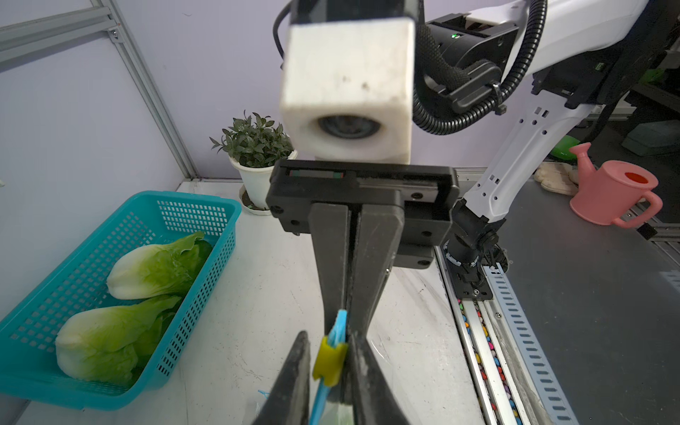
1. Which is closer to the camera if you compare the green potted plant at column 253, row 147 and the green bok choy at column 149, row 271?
green bok choy
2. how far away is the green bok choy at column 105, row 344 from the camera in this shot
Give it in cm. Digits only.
34.7
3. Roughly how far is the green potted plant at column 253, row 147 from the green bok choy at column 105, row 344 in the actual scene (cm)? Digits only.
40.3
